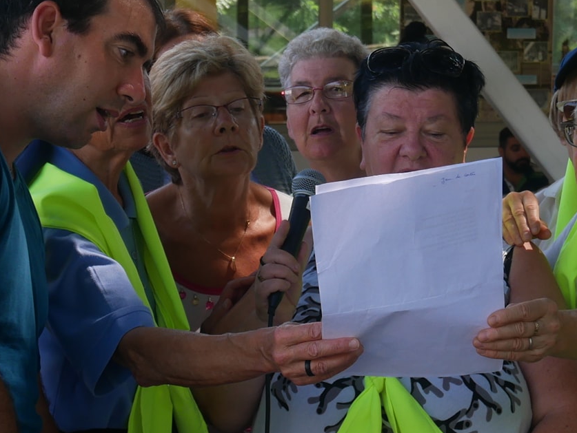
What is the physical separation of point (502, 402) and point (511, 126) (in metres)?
3.90

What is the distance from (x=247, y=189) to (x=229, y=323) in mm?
657

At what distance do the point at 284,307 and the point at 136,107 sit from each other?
1.88 feet

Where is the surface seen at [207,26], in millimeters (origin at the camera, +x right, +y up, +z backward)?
(-243, 573, -3663)

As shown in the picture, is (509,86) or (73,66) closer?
(73,66)

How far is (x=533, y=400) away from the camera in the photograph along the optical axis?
7.83 feet

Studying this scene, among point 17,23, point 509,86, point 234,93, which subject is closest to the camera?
point 17,23

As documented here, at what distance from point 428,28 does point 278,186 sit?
11.9ft

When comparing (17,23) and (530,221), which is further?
(530,221)

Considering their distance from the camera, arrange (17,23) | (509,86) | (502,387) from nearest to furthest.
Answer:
1. (17,23)
2. (502,387)
3. (509,86)

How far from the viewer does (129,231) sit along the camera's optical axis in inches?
103

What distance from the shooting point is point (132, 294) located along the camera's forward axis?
2.33 metres

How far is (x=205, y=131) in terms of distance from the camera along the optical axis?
2.87 metres

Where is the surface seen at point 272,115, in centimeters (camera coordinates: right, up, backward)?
(-10, 67, -803)

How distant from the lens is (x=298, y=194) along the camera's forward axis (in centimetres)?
275

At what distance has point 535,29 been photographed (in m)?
8.84

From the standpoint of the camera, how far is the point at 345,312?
78.5 inches

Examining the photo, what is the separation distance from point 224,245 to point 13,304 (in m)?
1.19

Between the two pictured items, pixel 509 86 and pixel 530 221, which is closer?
pixel 530 221

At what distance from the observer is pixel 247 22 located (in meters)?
8.19

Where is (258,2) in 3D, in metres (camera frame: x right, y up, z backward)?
(-0.21, 1.45, -8.24)

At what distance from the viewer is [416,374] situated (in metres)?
2.10

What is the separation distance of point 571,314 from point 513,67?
22.6 feet
